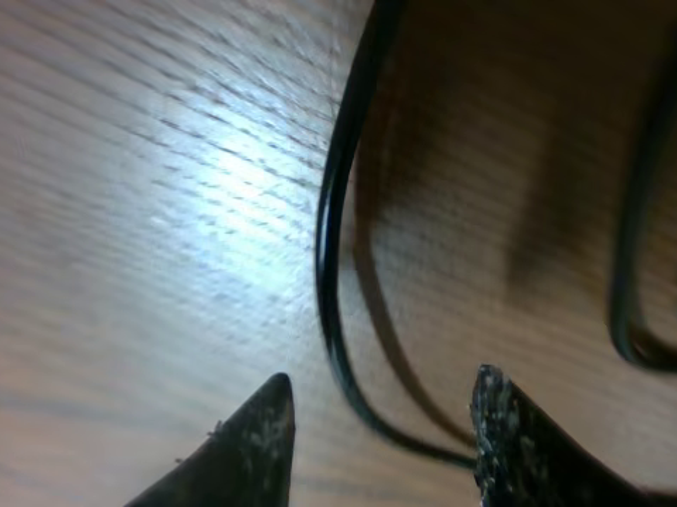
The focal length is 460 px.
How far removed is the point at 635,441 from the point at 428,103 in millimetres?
125

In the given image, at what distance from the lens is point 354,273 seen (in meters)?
0.11

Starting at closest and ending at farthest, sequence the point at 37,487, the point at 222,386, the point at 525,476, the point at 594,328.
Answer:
the point at 525,476, the point at 594,328, the point at 222,386, the point at 37,487

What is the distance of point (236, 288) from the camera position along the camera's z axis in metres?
0.12

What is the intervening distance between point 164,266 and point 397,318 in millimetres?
60

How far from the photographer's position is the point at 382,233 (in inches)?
4.14

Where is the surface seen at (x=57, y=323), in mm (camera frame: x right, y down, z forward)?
(-79, 20, 134)

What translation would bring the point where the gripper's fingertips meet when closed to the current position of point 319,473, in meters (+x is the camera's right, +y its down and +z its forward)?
(-0.013, 0.043, 0.067)

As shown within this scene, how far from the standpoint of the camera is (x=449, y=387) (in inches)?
5.14

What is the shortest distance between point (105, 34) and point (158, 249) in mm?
49

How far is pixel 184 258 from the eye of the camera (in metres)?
0.12

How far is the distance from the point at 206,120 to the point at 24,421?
0.13m

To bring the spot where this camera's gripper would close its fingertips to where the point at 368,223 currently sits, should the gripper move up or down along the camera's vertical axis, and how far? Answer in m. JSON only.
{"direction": "up", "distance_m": 0.041}

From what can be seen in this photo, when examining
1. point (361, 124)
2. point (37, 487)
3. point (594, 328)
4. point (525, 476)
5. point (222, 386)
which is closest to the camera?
point (525, 476)

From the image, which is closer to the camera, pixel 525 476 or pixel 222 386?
pixel 525 476

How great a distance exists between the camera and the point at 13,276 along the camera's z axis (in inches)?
4.96

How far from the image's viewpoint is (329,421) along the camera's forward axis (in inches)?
5.72

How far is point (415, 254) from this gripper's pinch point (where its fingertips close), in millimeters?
38

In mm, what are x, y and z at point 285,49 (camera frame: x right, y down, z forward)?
(-10, -38, 86)

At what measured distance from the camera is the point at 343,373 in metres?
0.13

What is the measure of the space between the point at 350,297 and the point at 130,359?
2.80 inches

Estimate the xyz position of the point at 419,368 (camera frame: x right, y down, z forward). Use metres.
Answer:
(0.023, 0.032, 0.128)

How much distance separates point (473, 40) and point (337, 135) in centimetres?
3.1

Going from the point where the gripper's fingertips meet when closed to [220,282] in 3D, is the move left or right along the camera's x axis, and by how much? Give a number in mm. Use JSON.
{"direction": "left", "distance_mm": 37}

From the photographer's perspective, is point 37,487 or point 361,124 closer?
point 361,124

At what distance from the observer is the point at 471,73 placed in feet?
0.28

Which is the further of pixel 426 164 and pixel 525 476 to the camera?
pixel 426 164
